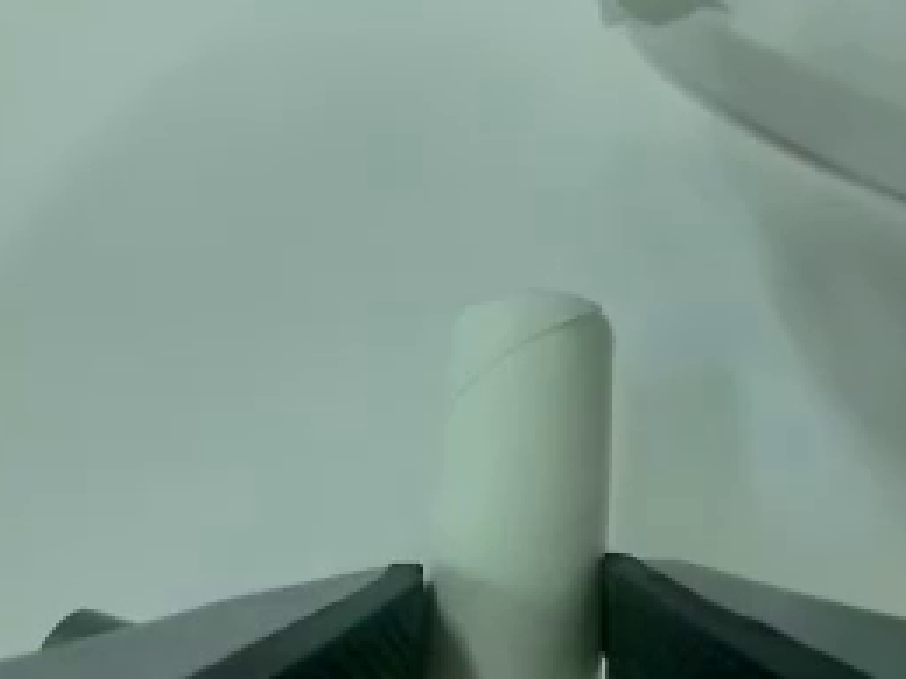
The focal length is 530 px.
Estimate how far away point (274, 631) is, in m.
0.08
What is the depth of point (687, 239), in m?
0.30
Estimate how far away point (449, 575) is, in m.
0.11
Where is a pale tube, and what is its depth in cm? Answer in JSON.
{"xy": [529, 460], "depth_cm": 11.5}
